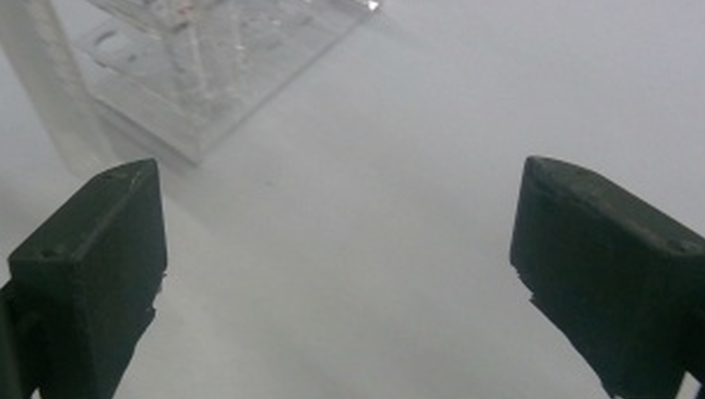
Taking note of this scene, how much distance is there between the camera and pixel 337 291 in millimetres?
193

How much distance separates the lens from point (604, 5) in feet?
1.02

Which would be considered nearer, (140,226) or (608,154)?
(140,226)

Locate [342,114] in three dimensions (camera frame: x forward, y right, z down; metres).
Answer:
(0.250, -0.006, -0.042)

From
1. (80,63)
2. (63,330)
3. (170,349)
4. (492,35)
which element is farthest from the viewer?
(492,35)

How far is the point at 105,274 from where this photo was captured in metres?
0.07

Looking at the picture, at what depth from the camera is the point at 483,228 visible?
0.701 feet

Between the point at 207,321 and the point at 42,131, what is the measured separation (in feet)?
0.45

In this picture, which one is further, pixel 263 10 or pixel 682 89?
pixel 682 89

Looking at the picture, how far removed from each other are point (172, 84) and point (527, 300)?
16.1cm

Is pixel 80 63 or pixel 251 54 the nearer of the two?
pixel 251 54

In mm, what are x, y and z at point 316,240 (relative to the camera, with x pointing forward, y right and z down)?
(206, -15, 17)

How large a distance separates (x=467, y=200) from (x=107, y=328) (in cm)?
17.3

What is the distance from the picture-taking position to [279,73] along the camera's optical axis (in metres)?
0.26

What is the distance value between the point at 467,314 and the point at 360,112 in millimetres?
111

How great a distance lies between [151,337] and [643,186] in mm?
213

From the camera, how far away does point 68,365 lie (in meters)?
0.07

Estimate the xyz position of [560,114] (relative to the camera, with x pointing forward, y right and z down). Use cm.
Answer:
(25.5, 10.0, -4.1)

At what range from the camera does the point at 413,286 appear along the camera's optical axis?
0.20 metres

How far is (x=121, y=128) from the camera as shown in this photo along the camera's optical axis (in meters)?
0.24

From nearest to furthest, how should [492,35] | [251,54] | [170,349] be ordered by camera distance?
[170,349] < [251,54] < [492,35]

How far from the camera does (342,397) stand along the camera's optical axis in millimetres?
170

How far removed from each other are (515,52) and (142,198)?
0.25 m
